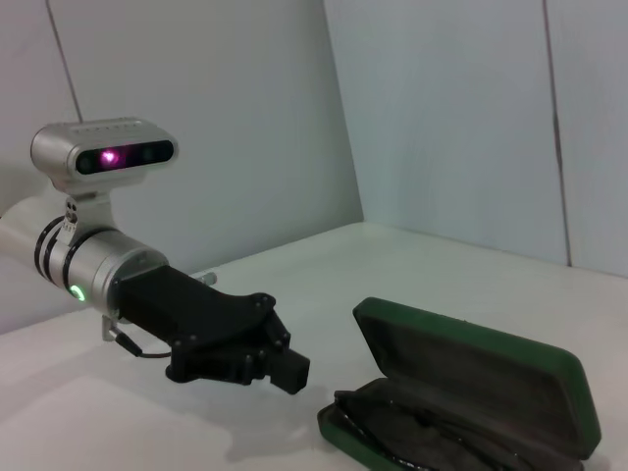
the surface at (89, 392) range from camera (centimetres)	54
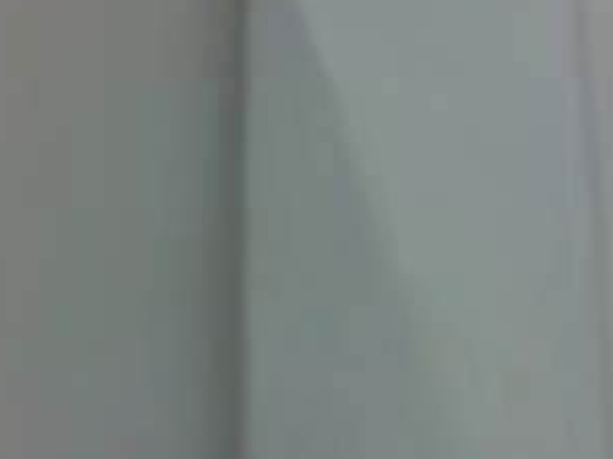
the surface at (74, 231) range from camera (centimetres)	83
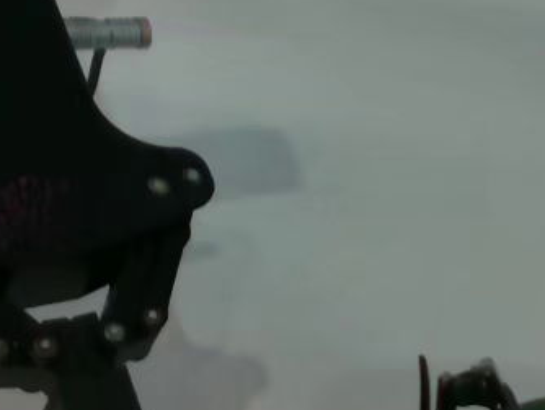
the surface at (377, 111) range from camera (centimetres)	50
